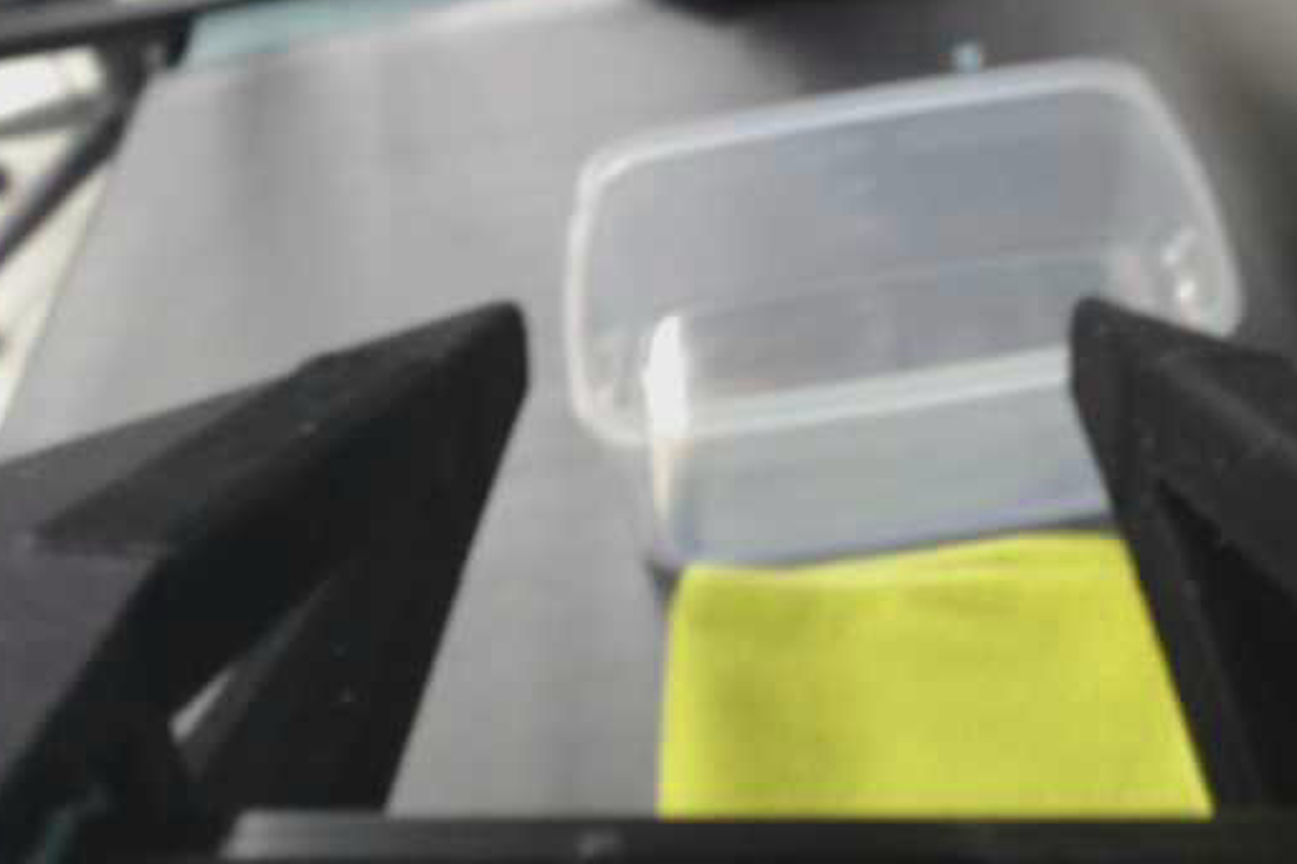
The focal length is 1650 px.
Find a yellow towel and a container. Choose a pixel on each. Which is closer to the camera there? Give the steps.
Yellow towel: at (974, 680), depth ≈ 40.7 cm
Container: at (822, 292), depth ≈ 51.8 cm
Compare the depths: 40.7 < 51.8
Closer: yellow towel
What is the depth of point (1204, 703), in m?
0.122
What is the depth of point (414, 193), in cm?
57.8
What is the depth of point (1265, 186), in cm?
53.3
